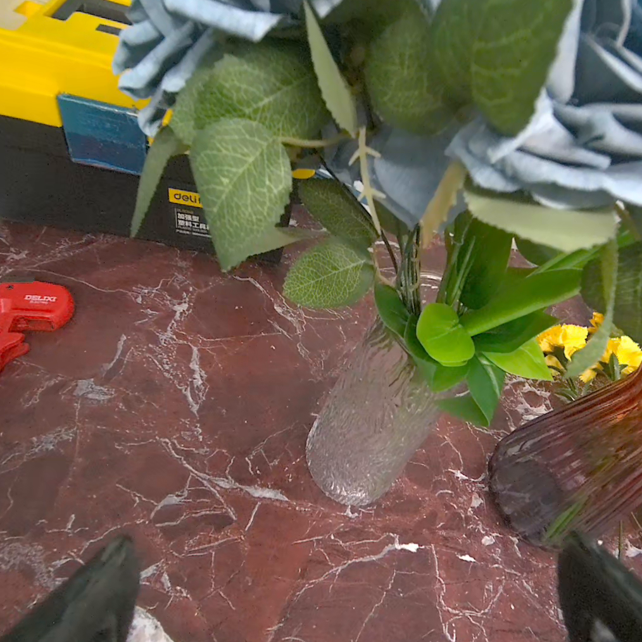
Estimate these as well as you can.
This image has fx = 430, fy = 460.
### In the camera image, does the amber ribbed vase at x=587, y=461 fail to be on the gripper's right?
no

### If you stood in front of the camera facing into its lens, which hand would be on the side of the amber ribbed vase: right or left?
left

